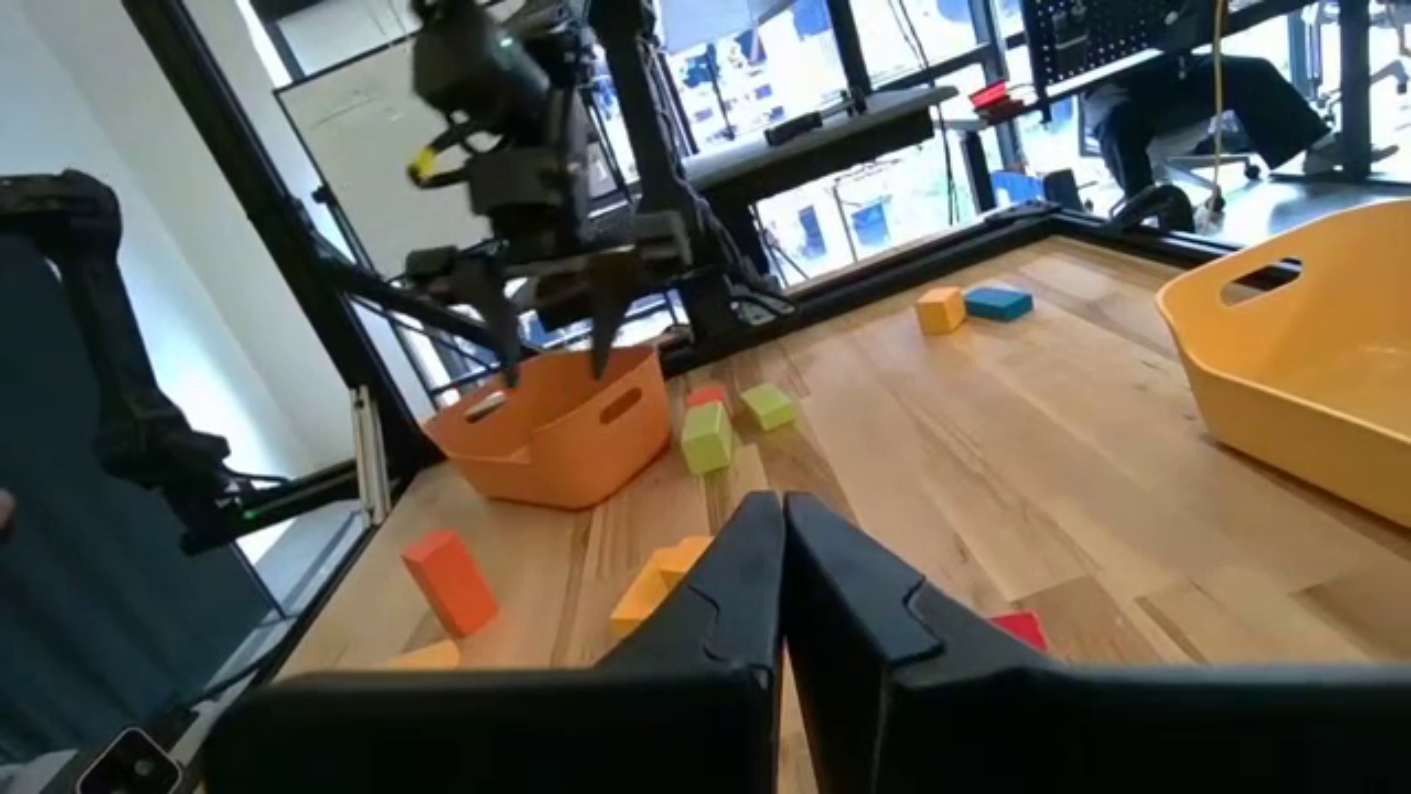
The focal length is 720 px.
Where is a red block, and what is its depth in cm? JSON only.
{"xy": [437, 559], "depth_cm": 43.3}
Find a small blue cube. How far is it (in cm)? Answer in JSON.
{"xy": [993, 305], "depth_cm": 60.1}
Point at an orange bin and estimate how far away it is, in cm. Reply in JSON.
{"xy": [545, 451], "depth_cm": 53.2}
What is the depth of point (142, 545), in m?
2.083
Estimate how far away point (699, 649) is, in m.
0.061
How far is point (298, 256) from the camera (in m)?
0.692
